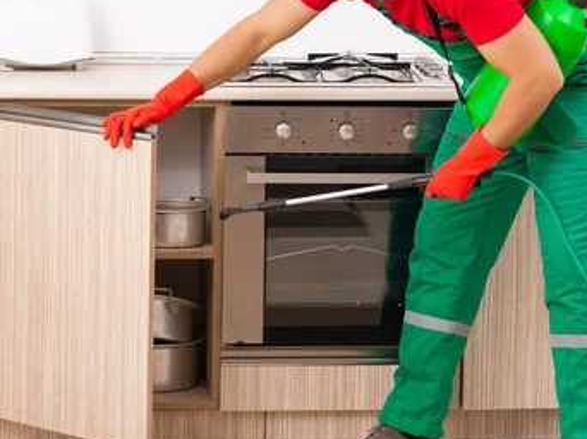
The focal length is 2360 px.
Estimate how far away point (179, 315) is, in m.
5.585
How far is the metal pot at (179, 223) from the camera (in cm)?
540.2
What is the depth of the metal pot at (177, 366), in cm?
551.2
